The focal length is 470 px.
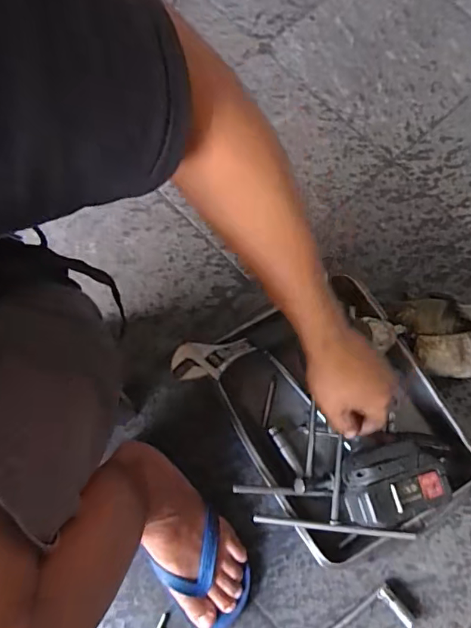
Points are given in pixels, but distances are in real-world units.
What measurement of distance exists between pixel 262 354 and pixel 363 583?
1.088ft

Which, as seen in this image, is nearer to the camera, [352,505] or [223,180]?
[223,180]

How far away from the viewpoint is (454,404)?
61.7 centimetres

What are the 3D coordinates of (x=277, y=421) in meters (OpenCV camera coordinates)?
(0.061, 0.153, 0.624)

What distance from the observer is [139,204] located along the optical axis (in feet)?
2.61

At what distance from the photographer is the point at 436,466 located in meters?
0.51

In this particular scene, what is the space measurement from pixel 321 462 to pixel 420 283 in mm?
301

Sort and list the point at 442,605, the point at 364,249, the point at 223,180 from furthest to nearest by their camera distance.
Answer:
the point at 364,249, the point at 442,605, the point at 223,180

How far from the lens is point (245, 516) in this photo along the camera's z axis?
59.2 cm

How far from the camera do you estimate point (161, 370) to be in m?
0.68

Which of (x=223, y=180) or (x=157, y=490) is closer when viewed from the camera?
(x=223, y=180)

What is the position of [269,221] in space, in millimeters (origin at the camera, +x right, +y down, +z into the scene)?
(31, -64, 390)

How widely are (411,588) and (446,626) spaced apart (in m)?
0.06

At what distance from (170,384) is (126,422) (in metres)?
0.08

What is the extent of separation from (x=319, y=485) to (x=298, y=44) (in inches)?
28.16

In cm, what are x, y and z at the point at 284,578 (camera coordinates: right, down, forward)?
(6.4, 34.5, 55.2)

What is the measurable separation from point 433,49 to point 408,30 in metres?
0.06

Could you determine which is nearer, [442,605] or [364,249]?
[442,605]

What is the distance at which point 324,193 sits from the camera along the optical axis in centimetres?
77.1

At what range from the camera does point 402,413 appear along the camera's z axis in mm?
620

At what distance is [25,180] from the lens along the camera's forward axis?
0.23m

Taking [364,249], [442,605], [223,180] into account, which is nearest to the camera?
[223,180]

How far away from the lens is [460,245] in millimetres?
706
